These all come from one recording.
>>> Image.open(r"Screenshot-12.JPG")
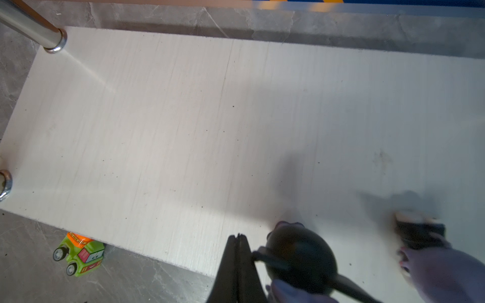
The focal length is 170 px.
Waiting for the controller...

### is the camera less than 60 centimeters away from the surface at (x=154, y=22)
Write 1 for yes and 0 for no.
1

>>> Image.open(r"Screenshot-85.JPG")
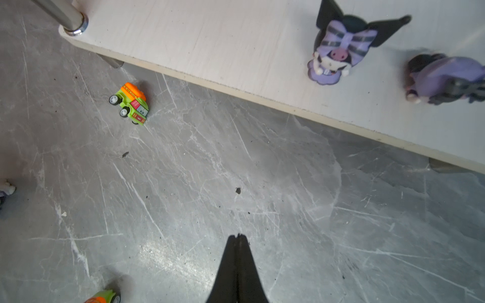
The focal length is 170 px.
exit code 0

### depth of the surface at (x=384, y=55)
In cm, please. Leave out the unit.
16.4

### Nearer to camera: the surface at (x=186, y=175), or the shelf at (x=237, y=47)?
shelf at (x=237, y=47)

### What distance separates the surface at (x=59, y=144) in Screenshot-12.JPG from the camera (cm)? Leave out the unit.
17.4

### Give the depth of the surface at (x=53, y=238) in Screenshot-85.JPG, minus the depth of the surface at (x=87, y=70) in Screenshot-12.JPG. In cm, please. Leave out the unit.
4.4

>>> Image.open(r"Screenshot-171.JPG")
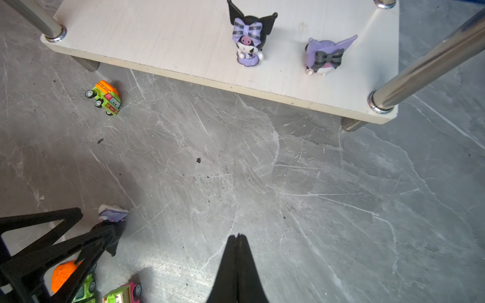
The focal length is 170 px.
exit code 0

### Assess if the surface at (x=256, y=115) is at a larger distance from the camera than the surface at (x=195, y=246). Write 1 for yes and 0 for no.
1

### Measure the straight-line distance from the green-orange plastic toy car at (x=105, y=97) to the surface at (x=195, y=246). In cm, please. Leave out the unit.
25.2

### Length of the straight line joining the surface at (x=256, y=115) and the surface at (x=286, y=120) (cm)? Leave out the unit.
4.9

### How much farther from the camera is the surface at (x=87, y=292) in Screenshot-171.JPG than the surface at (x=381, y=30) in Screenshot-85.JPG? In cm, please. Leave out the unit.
10.7

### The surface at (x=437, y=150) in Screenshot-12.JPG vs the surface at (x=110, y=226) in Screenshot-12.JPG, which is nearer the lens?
surface at (x=437, y=150) in Screenshot-12.JPG

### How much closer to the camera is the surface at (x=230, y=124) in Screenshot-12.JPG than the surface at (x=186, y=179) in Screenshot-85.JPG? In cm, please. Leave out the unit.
7.4

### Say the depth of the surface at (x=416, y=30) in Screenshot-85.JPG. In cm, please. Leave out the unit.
16.6

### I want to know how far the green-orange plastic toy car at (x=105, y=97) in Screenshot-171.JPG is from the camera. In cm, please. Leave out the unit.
26.7

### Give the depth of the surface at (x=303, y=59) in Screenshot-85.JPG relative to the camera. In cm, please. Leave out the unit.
17.1

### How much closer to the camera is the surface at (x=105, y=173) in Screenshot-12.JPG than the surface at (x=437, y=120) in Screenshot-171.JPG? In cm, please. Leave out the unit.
10.8

